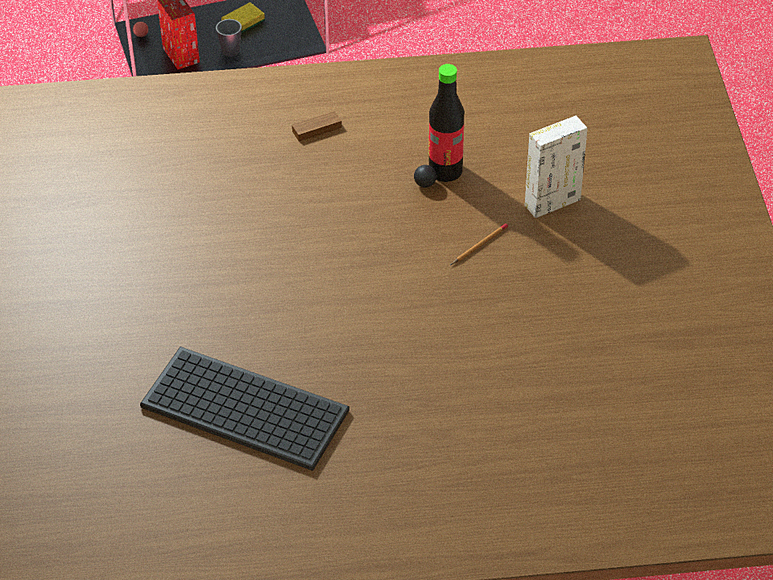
- Check whether the block at pixel column 316, row 126 lies at a greater depth than pixel column 212, row 531.
- yes
- What distance is pixel column 329, row 51 from the camera at?
- 16.0 ft
- Give me the range from the camera to the bottle at pixel column 446, row 128.
- 10.4 ft
- The pen at pixel column 480, row 243 is less than 20 ft from camera, true?
- yes
- How far into the scene is pixel column 330, row 297, counting from the camera?
- 10.1 ft
